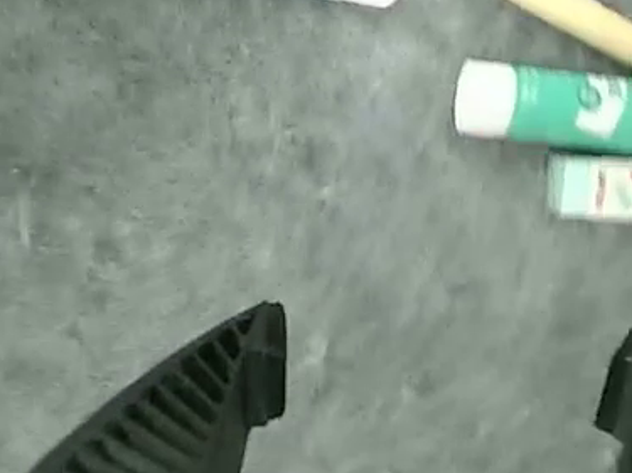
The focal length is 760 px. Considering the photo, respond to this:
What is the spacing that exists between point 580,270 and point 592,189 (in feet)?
0.092

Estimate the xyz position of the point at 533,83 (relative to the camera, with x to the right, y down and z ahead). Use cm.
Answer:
(6.1, -4.3, 21.1)

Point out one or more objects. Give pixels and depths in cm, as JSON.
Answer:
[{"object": "glue stick", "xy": [602, 106], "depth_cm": 21.2}]

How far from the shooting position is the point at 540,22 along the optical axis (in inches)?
8.67

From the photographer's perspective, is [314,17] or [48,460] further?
[314,17]

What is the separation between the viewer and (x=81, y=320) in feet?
0.792

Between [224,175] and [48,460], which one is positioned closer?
[48,460]

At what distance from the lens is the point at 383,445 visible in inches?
9.71

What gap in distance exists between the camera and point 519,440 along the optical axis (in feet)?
0.804

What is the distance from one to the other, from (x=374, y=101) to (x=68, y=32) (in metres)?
0.093

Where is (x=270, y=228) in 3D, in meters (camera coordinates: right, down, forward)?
(-0.014, -0.003, 0.235)

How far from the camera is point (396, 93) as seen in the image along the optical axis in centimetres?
22.6

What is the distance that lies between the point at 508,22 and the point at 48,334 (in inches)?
6.66

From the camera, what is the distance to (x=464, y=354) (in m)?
0.240

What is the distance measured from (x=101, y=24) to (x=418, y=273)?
0.397ft

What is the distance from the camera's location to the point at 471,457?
0.809 feet

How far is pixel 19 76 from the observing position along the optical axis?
0.228 m
